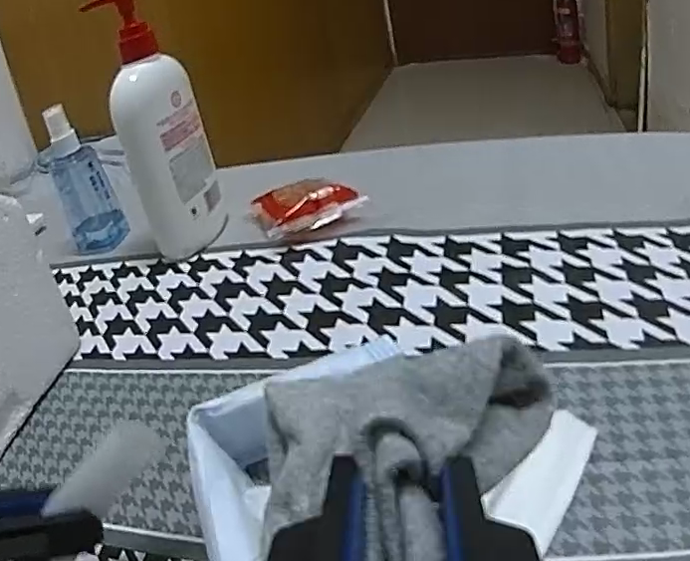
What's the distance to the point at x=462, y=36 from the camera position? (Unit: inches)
142.2 in

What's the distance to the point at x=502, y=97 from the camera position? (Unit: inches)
116.5 in

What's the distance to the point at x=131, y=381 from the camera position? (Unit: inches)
13.2 in

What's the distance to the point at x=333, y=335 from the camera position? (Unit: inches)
13.0 in

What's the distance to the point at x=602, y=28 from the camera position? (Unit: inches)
99.4 in

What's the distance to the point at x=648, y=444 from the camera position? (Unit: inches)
8.7 in

